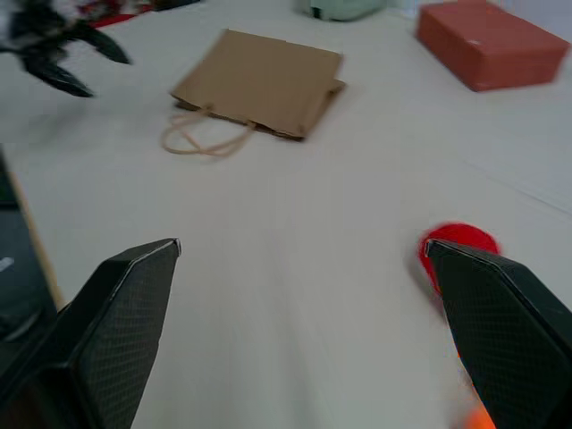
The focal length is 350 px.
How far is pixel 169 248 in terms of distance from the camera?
0.316ft

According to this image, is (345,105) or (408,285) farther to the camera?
(345,105)

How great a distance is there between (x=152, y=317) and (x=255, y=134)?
0.361 metres

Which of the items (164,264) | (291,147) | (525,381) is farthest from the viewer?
(291,147)

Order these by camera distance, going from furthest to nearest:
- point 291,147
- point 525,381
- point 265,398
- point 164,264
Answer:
point 291,147
point 265,398
point 164,264
point 525,381

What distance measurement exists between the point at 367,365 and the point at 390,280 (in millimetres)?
70

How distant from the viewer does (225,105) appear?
0.444 metres

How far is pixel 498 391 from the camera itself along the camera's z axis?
71mm

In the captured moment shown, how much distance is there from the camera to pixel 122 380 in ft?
0.215

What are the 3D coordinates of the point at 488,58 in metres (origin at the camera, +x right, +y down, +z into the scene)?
(0.262, -0.197, 0.442)

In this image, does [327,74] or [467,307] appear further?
[327,74]

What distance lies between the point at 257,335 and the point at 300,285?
5.1 cm

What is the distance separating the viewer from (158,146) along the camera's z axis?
0.416 m

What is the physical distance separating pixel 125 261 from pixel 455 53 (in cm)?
55.7

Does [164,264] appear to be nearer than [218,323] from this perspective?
Yes

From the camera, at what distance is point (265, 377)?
0.748 feet

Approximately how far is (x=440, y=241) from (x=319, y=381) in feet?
0.527

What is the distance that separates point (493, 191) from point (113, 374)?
35.8 centimetres

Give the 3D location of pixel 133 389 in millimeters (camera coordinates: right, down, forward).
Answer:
(-30, 36, 72)

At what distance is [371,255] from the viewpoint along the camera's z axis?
288 mm

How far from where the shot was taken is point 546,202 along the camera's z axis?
0.317 m

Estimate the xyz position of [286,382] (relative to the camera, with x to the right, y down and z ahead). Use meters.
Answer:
(0.003, 0.108, 0.225)

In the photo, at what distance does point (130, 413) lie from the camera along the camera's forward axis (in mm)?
71
